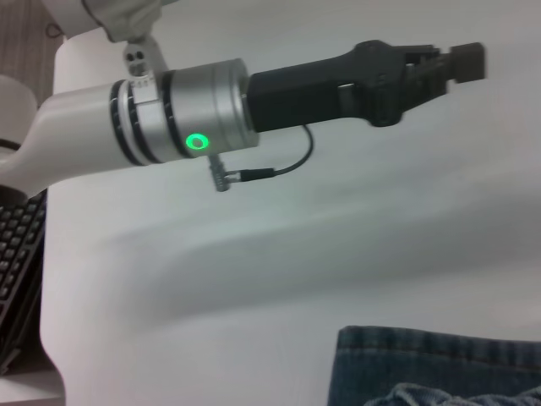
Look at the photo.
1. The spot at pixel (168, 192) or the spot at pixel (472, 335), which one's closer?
The spot at pixel (472, 335).
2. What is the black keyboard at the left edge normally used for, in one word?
Typing
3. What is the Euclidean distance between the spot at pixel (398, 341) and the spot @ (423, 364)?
2.0cm.
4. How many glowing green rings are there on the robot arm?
One green ring
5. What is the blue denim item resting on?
The blue denim item is resting on the white table.
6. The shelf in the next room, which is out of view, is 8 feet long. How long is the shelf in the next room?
The shelf in the next room is 8 feet long.
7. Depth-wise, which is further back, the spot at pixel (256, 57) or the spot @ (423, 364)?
The spot at pixel (256, 57).
